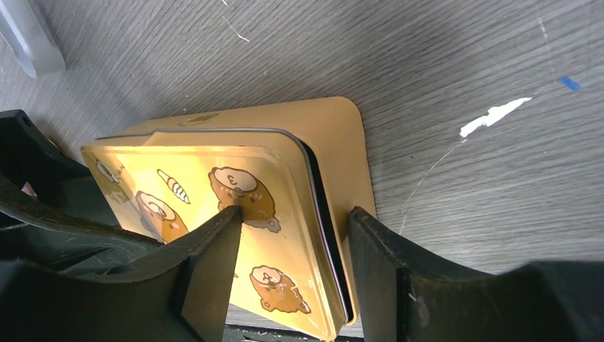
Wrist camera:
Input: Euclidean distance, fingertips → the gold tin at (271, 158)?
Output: roughly 42mm
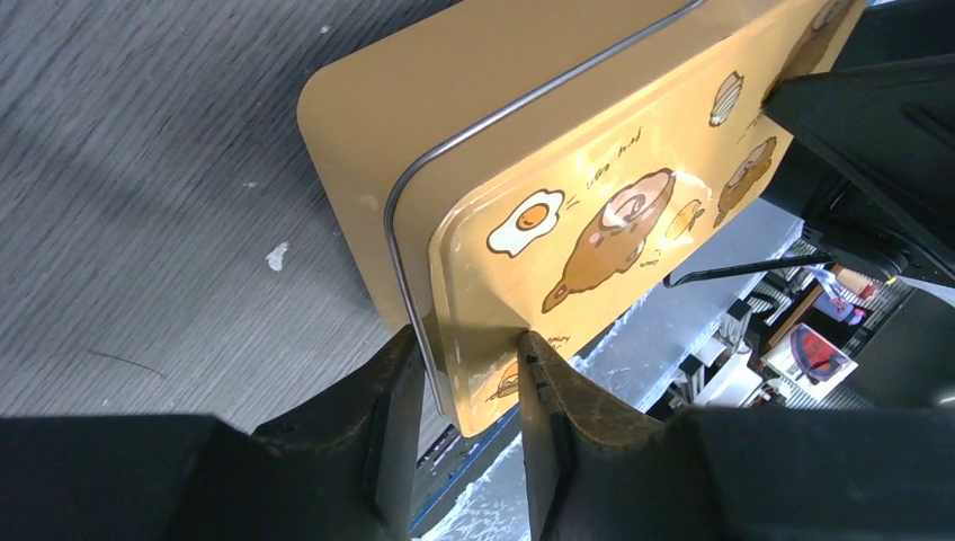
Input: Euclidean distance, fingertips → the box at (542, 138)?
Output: roughly 71mm
